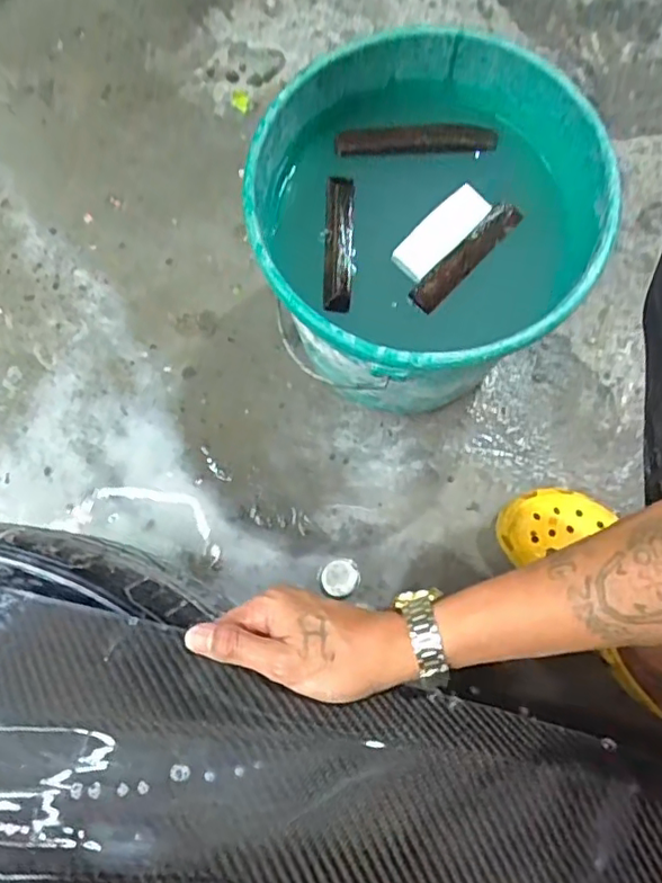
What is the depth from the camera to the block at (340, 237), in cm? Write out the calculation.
Opposite edges: (341, 177), (337, 313)
Actual span across the line of sight ≈ 11.7 cm
Apparent span = sqrt((341 - 337)^2 + (313 - 177)^2) = 136 px
Focal length ≈ 630 px
Distance from the camera = focal length * actual span / apparent span = 630 * 11.7 / 136 = 54.2 cm
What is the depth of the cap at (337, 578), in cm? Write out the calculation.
Opposite edges: (319, 578), (360, 578)
Actual span across the line of sight ≈ 4.3 cm
Apparent span = 360 - 319 = 41 px
Distance from the camera = focal length * actual span / apparent span = 630 * 4.3 / 41 = 66.1 cm
